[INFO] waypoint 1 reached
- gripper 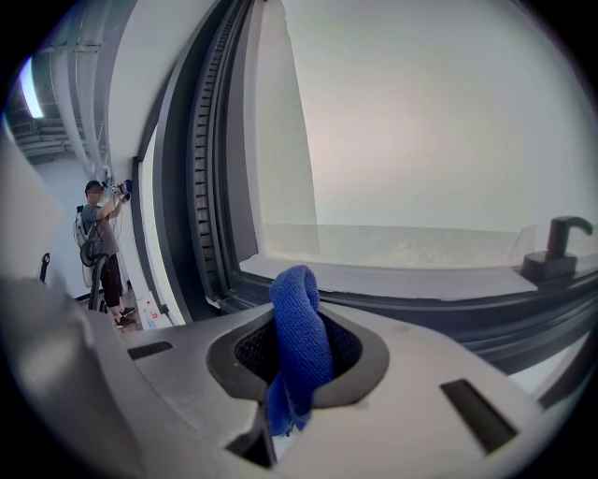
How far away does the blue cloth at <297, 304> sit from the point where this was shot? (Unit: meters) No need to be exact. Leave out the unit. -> 0.07
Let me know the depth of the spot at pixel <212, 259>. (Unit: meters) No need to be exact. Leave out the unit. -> 0.15
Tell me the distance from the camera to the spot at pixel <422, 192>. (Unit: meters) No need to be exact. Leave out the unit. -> 0.11
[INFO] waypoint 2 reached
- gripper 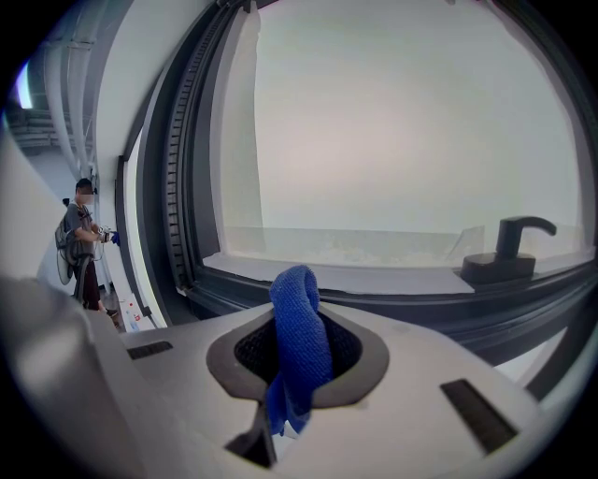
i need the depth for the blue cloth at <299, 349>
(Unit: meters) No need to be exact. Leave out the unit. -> 0.06
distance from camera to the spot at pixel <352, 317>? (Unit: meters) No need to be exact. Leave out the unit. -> 0.07
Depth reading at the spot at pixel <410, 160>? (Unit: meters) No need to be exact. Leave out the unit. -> 0.11
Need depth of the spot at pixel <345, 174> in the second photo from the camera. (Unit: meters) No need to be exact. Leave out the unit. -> 0.14
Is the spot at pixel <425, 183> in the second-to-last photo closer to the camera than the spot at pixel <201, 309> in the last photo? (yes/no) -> Yes
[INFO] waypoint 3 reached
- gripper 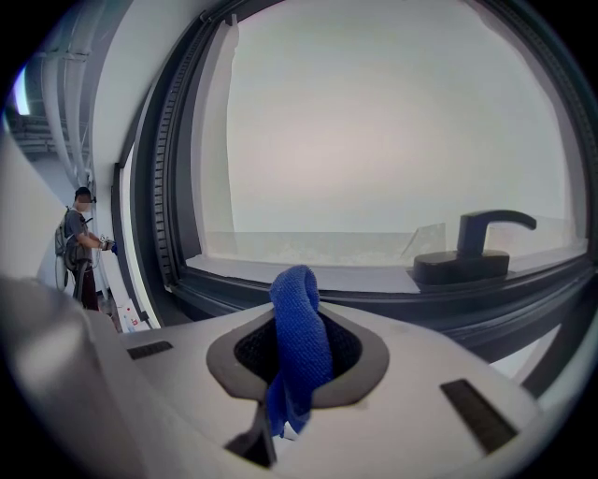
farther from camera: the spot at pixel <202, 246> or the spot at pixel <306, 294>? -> spot at pixel <202, 246>
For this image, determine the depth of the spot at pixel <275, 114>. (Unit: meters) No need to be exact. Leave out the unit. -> 0.16
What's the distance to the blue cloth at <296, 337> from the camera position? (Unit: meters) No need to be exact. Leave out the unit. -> 0.06
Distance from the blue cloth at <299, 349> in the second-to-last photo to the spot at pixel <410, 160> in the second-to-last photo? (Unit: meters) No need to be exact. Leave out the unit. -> 0.18
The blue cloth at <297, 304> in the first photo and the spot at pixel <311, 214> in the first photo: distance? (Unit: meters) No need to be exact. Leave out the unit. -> 0.11
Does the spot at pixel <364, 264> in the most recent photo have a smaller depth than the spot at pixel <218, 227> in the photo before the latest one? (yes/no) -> Yes
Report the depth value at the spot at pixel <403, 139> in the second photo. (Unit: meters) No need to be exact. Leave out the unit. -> 0.11
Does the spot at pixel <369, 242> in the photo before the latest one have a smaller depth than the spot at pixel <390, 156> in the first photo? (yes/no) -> No
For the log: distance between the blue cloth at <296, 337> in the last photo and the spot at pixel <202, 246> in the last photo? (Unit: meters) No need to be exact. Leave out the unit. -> 0.25
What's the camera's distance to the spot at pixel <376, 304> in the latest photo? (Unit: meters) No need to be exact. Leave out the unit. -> 0.09
